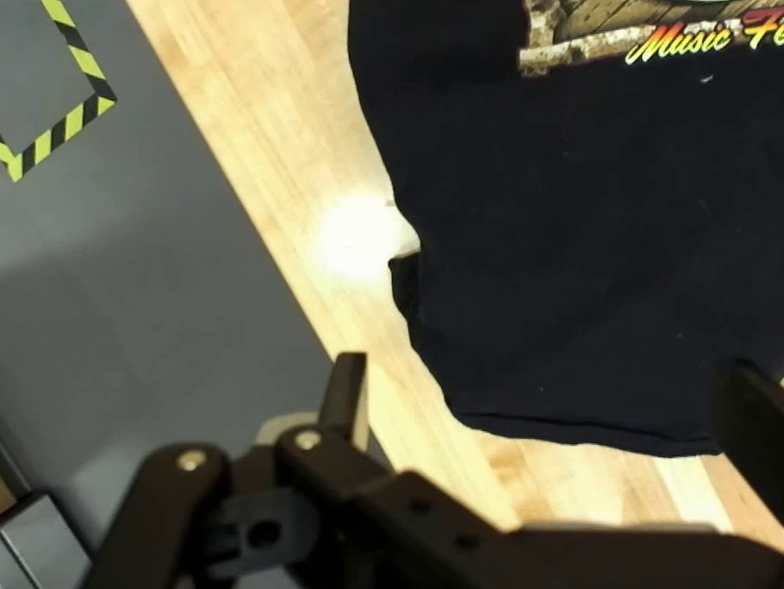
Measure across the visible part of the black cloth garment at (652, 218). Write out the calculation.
Physical span ≈ 21.9 cm
Edge pixels: (635, 450), (664, 58)
Span in the image = √((664 − 635)² + (450 − 58)²) = 393 px
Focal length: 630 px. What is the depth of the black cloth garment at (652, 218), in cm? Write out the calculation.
Depth = focal length × physical span ÷ span in the image = 630 × 21.9 ÷ 393 = 35.1 cm
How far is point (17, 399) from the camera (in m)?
1.937
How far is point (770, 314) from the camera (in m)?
0.330
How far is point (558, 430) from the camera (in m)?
0.393
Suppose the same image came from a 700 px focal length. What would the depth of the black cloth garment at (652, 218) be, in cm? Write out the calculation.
Depth = focal length × physical span ÷ span in the image = 700 × 21.9 ÷ 393 = 39.0 cm
